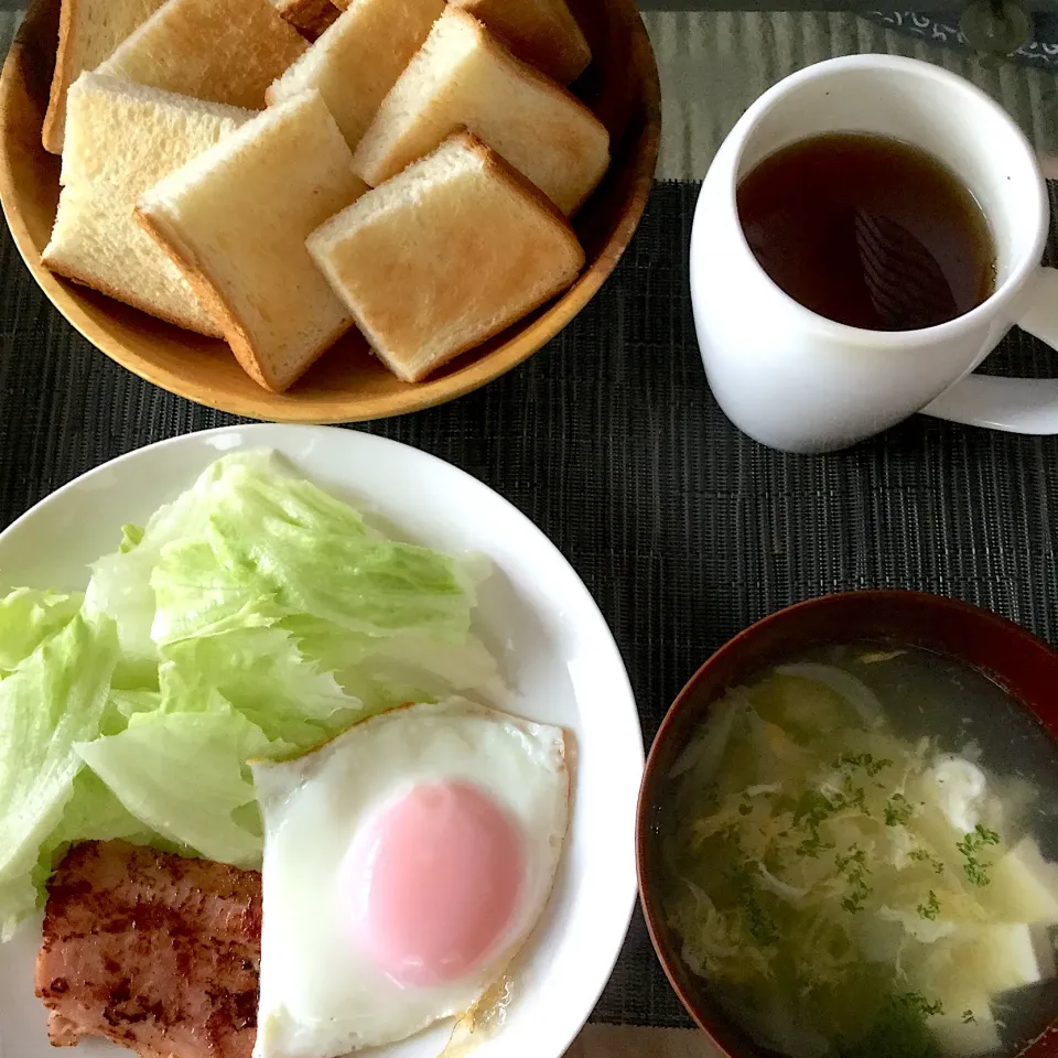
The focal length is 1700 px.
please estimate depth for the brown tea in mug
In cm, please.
38.0
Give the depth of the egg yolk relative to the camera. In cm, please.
39.5
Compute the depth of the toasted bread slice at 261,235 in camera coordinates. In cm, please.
39.5
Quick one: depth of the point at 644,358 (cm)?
43.4
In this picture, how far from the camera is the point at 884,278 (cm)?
37.5
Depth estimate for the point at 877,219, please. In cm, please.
38.2
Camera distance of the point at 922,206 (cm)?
38.0
